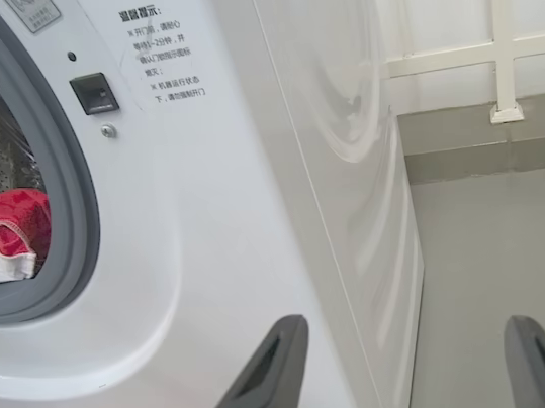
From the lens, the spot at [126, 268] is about 0.422 metres away.
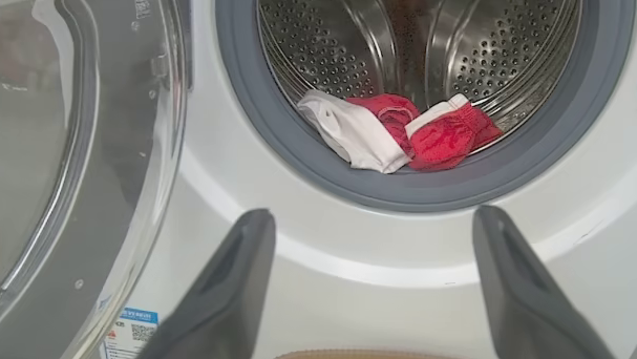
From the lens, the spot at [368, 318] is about 0.562 metres away.
